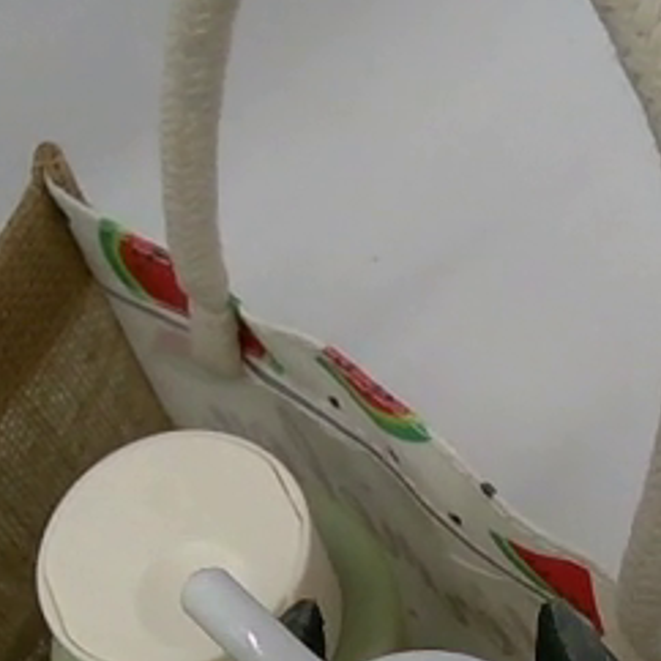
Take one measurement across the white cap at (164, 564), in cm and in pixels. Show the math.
Actual size ≈ 4.6 cm
Endpoints: (47, 617), (304, 502)
Size in the image = √((304 - 47)² + (617 - 502)²) = 282 px
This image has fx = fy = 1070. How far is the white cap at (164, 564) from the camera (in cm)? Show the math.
Distance = focal length × actual size / size in the image = 1070 × 4.6 / 282 = 17.5 cm
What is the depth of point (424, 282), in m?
0.410
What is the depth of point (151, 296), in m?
0.236
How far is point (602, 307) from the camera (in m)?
0.401
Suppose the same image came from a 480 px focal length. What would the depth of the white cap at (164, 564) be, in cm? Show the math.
Distance = focal length × actual size / size in the image = 480 × 4.6 / 282 = 7.8 cm
